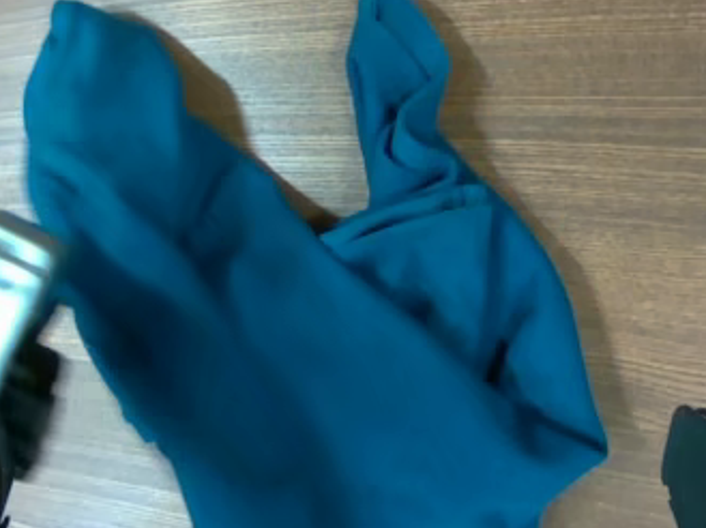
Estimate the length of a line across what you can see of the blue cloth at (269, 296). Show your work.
Real size ≈ 25.9 cm
Endpoints: (106, 378), (488, 187)
Size in the image = √((488 - 106)² + (378 - 187)²) = 427 px
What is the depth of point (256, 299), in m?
0.410
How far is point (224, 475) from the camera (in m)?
0.400
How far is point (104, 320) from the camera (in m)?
0.430
